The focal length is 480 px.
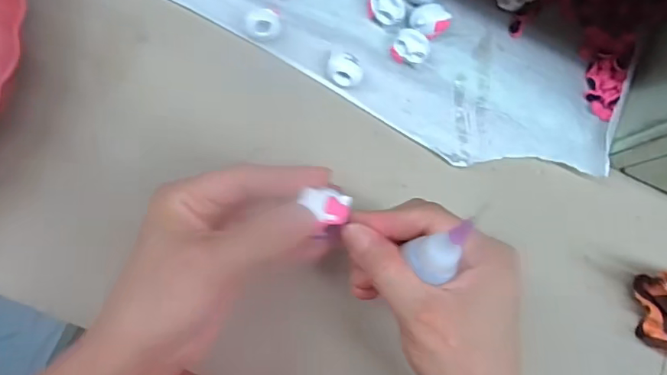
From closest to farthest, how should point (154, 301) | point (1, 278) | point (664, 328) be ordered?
1. point (154, 301)
2. point (1, 278)
3. point (664, 328)

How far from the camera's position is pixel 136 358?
214 mm

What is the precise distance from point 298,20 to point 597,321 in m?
0.314

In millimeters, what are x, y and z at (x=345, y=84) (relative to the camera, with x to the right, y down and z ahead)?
(8, -71, 332)

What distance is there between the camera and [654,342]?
34.8 cm

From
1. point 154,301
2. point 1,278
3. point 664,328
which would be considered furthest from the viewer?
point 664,328

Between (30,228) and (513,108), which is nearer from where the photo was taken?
(30,228)

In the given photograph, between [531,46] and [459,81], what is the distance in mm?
63

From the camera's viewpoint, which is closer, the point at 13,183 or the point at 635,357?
the point at 13,183

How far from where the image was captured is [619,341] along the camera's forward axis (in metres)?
0.355

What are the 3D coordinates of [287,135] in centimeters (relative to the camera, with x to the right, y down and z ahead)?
(-4.0, -4.5, 41.3)

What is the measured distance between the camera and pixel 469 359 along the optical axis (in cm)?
22.1

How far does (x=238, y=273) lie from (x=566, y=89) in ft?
0.913

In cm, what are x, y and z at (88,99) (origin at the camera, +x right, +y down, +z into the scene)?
(-16.5, -5.9, 32.2)

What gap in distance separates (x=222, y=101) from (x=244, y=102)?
1.8 centimetres

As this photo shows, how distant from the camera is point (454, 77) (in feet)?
1.141

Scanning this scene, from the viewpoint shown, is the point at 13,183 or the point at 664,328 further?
the point at 664,328

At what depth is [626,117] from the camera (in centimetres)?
34.7

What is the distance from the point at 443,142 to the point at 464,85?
0.044 meters

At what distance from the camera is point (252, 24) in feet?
1.051

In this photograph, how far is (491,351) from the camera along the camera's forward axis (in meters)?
0.223

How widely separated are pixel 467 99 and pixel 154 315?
25.7 cm

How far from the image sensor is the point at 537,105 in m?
0.353
